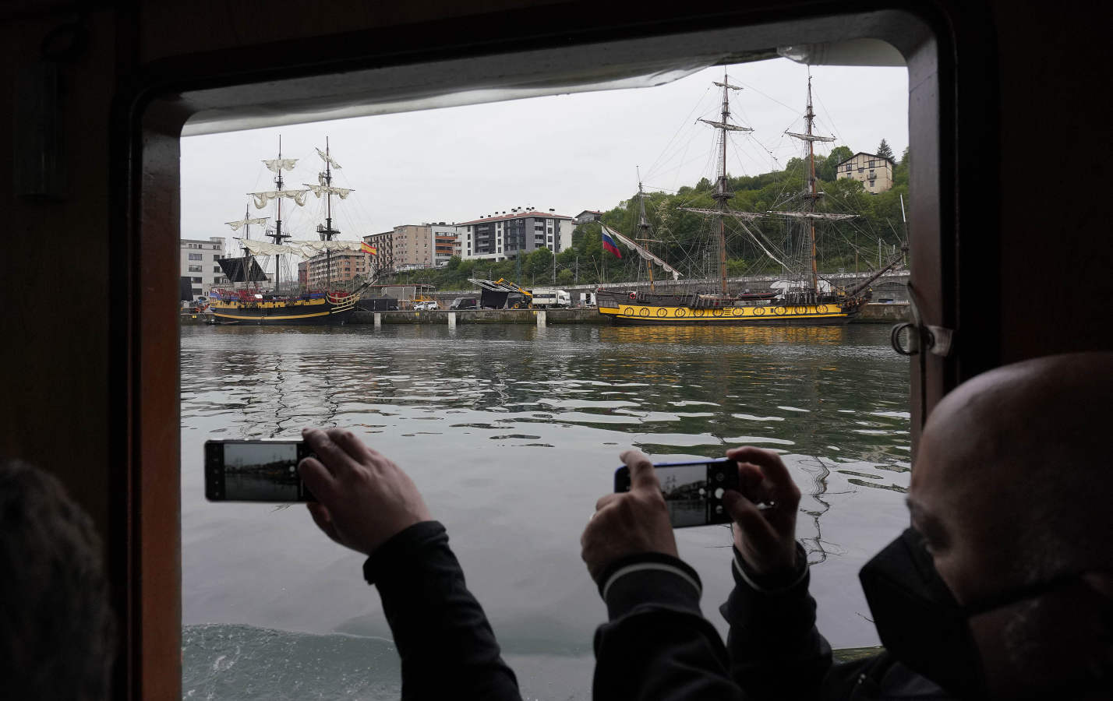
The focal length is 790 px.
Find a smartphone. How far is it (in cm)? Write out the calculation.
Pixel: (690, 490)
Endpoints: (614, 483), (736, 488)
Span in the image = √((736 - 614)² + (488 - 483)²) = 122 px
Actual span ≈ 14.6 cm
Distance = focal length · actual span / span in the image = 790 · 14.6 / 122 = 94.5 cm
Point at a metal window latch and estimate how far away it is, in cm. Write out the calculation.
Pixel: (920, 334)
Endpoints: (902, 322), (949, 354)
Span in the image = √((949 - 902)² + (354 - 322)²) = 57 px
Actual span ≈ 7.2 cm
Distance = focal length · actual span / span in the image = 790 · 7.2 / 57 = 99.8 cm
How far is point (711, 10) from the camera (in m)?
1.001
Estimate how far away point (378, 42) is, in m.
1.030
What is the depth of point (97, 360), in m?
1.058
